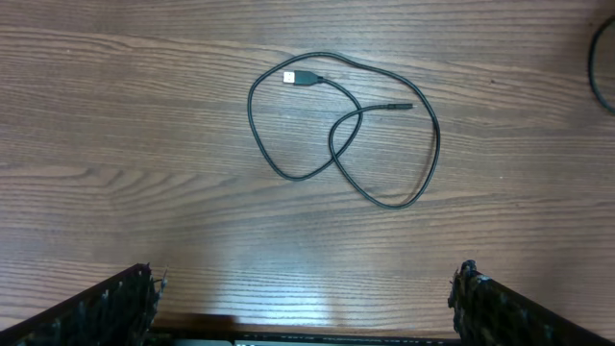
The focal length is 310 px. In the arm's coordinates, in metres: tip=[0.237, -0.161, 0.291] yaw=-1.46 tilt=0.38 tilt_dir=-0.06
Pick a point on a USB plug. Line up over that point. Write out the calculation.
USB plug: pixel (300, 77)
Where the gripper would land: (291, 180)
Error right in the image ~ 0.010 m
Error up in the image ~ 0.126 m
Image right, in the arm's axes = (cos(yaw), sin(yaw)) = (cos(-1.46), sin(-1.46)) = (0.111, -0.994)
Image up, in the arm's axes = (-sin(yaw), cos(yaw)) = (0.994, 0.111)
Move = error right * image right + error up * image up = 0.010 * (0.111, -0.994) + 0.126 * (0.994, 0.111) = (0.126, 0.004) m
Goal = tip + move = (0.237, -0.161) + (0.126, 0.004) = (0.363, -0.157) m
Length of the move = sqrt(0.126**2 + 0.004**2) = 0.126 m
Lined up before moving (within 0.02 m)? 0.126 >= 0.02, so no
